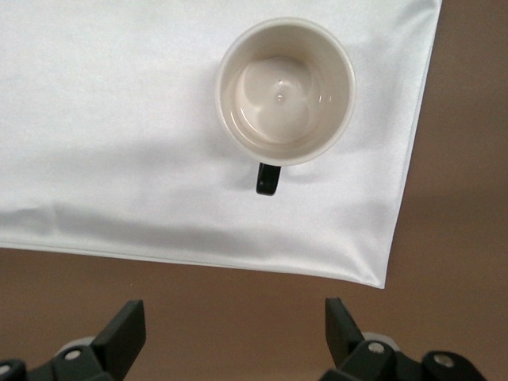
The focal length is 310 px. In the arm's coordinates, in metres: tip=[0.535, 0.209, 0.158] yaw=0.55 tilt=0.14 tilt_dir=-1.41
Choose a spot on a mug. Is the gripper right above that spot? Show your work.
Mug: at (286, 95)
Spot straight below the gripper: (251, 213)
Error right in the image: about 0.034 m
Error up in the image: about 0.114 m
Image right, in the arm's axes = (cos(yaw), sin(yaw)) = (cos(0.55), sin(0.55)) = (0.853, 0.523)
Image up, in the arm's axes = (-sin(yaw), cos(yaw)) = (-0.523, 0.853)
Move = error right * image right + error up * image up = 0.034 * (0.853, 0.523) + 0.114 * (-0.523, 0.853) = (-0.031, 0.115) m
Goal = tip + move = (0.535, 0.209) + (-0.031, 0.115) = (0.504, 0.324) m
Length of the move = sqrt((-0.031)^2 + 0.115^2) = 0.119 m
Lined up (within 0.02 m)? 0.119 >= 0.02, so no
